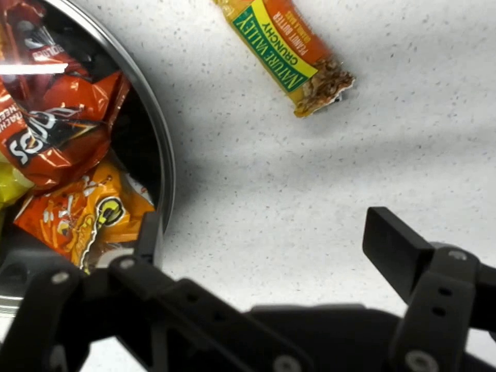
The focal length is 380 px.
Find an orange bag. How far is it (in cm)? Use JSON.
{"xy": [65, 217], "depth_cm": 28.6}
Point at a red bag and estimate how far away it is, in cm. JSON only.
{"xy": [76, 150], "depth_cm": 26.5}
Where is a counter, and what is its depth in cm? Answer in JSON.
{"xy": [251, 170], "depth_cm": 33.1}
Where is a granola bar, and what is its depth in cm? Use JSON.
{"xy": [282, 51], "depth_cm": 26.0}
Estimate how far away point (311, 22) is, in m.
0.274
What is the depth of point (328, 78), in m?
0.271
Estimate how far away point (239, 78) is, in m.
0.295
